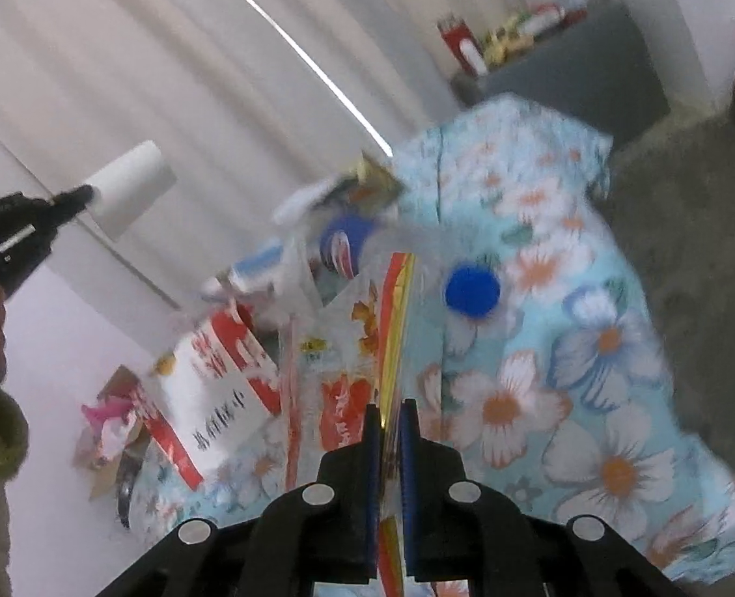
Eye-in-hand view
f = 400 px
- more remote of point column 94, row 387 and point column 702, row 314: point column 94, row 387
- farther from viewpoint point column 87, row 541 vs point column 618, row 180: point column 87, row 541
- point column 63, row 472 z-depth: 120.0 centimetres
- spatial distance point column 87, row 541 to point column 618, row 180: 227.7 centimetres
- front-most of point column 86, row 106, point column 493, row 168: point column 493, row 168
